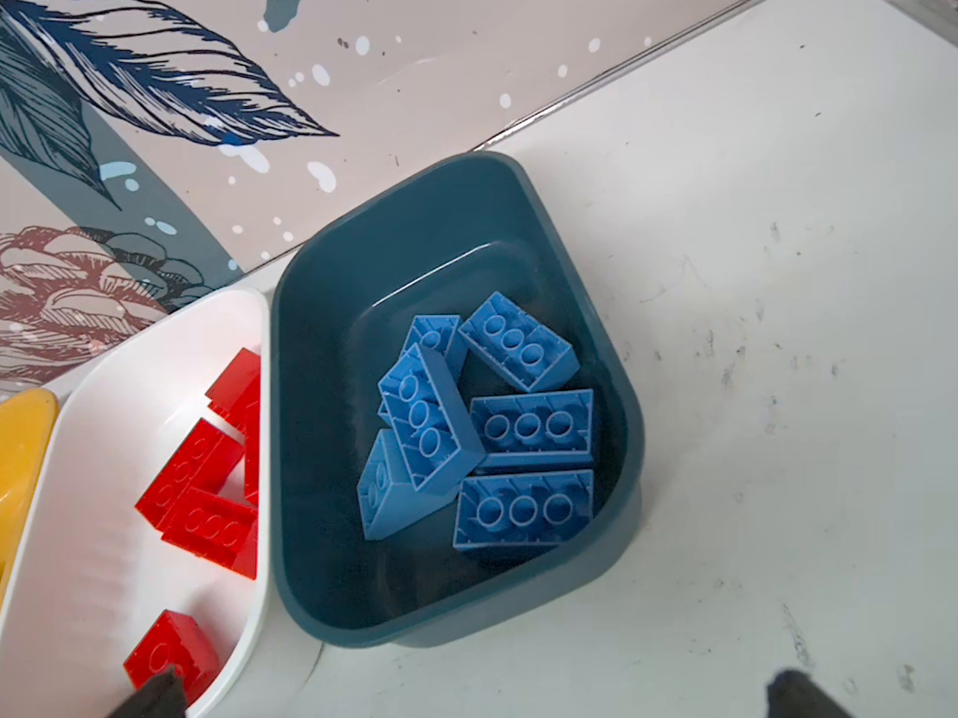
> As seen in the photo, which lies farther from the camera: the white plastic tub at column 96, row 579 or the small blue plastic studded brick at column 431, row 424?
Looks like the white plastic tub.
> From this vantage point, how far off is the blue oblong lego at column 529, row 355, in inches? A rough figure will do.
Its depth is about 12 inches.
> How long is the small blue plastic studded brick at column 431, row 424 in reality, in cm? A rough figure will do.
About 7 centimeters, I think.
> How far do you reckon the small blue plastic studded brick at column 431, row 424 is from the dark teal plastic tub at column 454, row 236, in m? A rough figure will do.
I'd say 0.15 meters.
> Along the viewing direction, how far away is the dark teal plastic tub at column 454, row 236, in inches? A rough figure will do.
It's about 15 inches away.
